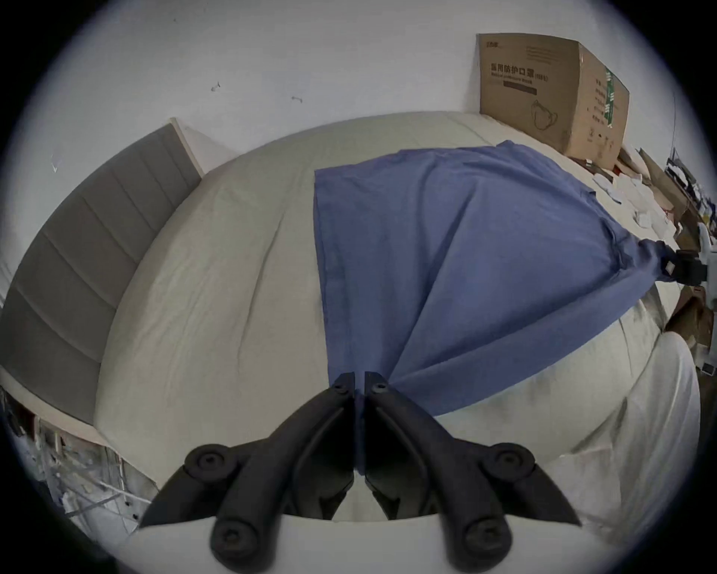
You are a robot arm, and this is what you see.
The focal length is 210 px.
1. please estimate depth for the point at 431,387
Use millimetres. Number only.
132
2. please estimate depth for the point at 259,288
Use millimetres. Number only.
244
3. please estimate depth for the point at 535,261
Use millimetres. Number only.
193
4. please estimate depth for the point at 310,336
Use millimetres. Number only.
196
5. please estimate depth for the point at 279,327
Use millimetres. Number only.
208
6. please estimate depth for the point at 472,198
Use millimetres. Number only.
263
